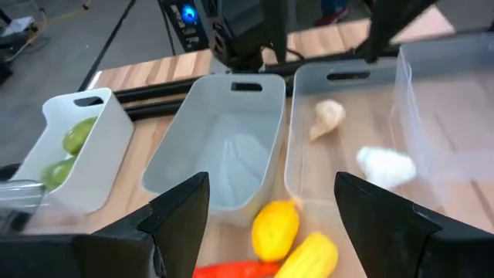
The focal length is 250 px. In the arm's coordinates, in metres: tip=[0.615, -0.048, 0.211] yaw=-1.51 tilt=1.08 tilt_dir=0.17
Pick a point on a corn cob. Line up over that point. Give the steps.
Corn cob: pixel (309, 255)
Going straight down, the gripper lands: below the picture
Offset right in the picture ≈ 0.013 m
Offset up in the picture ≈ 0.018 m
Picture right, in the arm's axes = (cos(yaw), sin(yaw)) = (cos(-1.51), sin(-1.51)) = (0.061, -0.998)
Picture up, in the arm's axes = (-sin(yaw), cos(yaw)) = (0.998, 0.061)
Move = offset right * picture right + offset up * picture up = 0.013 * (0.061, -0.998) + 0.018 * (0.998, 0.061) = (0.019, -0.012) m
Target = tip + move = (0.615, -0.048) + (0.019, -0.012) = (0.634, -0.060) m
Length of the move = sqrt(0.019^2 + (-0.012)^2) = 0.022 m
Lined up before the move (within 0.02 m)? 0.022 >= 0.02, so no
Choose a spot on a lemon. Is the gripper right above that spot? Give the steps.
Lemon: pixel (275, 228)
Going straight down, the gripper lands: below the picture
Offset right in the picture ≈ -0.018 m
Offset up in the picture ≈ 0.044 m
Picture right, in the arm's axes = (cos(yaw), sin(yaw)) = (cos(-1.51), sin(-1.51)) = (0.061, -0.998)
Picture up, in the arm's axes = (-sin(yaw), cos(yaw)) = (0.998, 0.061)
Move = offset right * picture right + offset up * picture up = -0.018 * (0.061, -0.998) + 0.044 * (0.998, 0.061) = (0.043, 0.021) m
Target = tip + move = (0.615, -0.048) + (0.043, 0.021) = (0.658, -0.027) m
Length of the move = sqrt(0.043^2 + 0.021^2) = 0.048 m
Lined up (within 0.02 m)? 0.048 >= 0.02, so no
